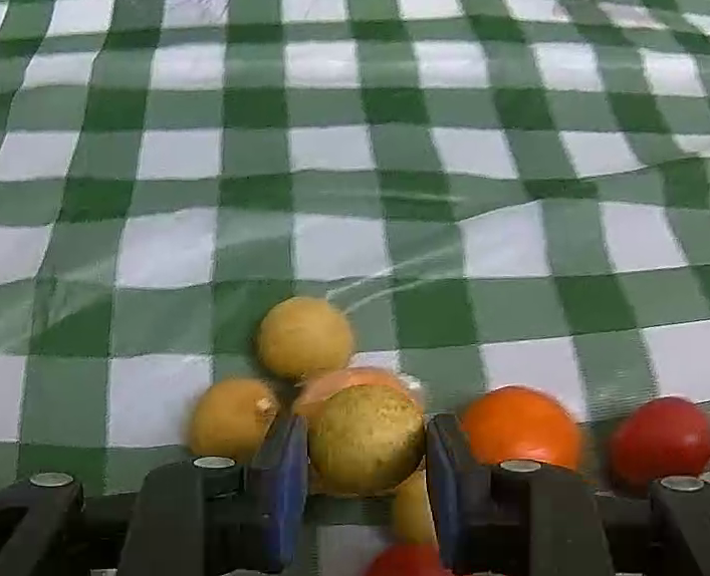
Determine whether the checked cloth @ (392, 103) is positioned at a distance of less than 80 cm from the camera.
Yes.

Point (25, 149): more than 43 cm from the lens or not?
No.

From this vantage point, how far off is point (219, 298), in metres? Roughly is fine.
0.25 m.

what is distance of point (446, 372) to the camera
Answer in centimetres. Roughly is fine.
24 cm.

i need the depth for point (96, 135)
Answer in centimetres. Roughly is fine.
29 cm.

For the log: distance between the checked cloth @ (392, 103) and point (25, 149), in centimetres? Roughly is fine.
16 cm.

